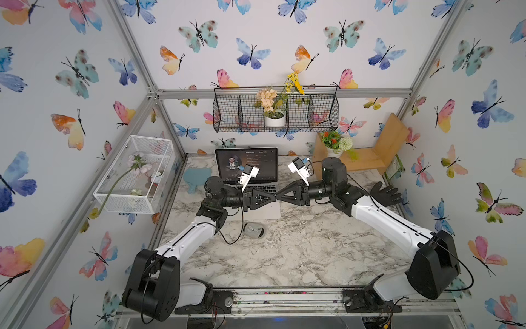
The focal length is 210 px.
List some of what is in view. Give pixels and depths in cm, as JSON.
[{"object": "green artificial plant with flowers", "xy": [332, 139], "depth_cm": 97.4}, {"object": "yellow artificial flower", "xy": [292, 78], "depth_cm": 82.7}, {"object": "pink artificial flower with stem", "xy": [137, 162], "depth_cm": 73.4}, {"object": "green and white leaflet", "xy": [395, 164], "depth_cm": 112.0}, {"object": "white pot with beige flowers", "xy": [274, 112], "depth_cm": 91.0}]
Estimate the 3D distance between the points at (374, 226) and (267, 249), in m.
0.484
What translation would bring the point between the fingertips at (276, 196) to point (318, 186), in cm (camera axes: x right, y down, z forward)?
13.2, -3.5, -2.8
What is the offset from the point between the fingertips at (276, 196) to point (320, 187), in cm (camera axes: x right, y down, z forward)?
13.7, -3.3, -2.9
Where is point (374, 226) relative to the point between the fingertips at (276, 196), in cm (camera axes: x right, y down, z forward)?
25.1, 6.0, -14.0
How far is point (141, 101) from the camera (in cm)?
89.7
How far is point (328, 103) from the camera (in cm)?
97.4
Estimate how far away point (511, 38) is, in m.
0.570
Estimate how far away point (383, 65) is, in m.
0.891
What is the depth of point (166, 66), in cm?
88.1
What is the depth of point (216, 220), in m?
0.605
